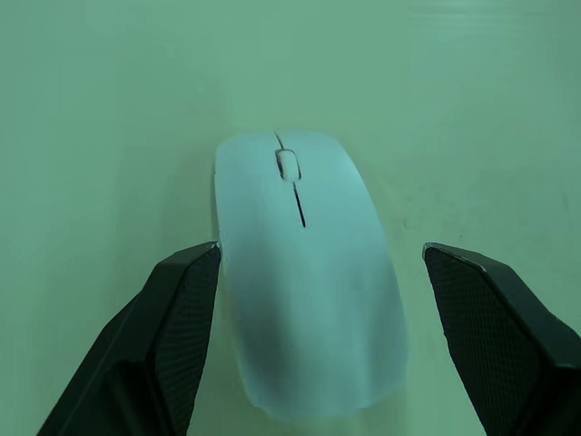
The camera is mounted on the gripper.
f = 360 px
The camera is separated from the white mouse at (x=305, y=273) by 9.9 centimeters.
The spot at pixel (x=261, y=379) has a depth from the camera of 9.4 centimeters.
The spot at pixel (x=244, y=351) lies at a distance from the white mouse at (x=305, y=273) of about 2.7 centimeters.
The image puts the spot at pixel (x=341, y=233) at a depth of 10.9 centimeters.
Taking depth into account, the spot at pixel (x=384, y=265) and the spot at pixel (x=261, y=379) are 4.8 centimeters apart.
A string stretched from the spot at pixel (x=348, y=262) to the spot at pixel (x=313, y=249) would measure 1.1 centimeters.
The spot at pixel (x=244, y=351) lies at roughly 9.8 centimeters from the camera.
